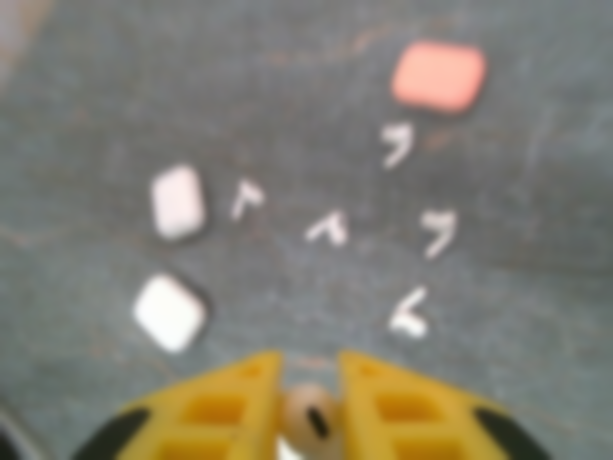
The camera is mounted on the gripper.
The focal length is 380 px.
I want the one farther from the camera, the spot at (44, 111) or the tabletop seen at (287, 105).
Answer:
The spot at (44, 111)
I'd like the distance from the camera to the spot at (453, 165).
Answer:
26.0 centimetres
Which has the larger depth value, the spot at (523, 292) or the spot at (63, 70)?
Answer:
The spot at (63, 70)
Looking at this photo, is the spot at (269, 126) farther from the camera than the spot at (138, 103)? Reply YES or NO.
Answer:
NO
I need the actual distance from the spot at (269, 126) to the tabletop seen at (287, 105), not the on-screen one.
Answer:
2.4 centimetres
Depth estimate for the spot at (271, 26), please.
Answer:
35.0 centimetres
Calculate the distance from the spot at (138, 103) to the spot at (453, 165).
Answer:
31.7 centimetres
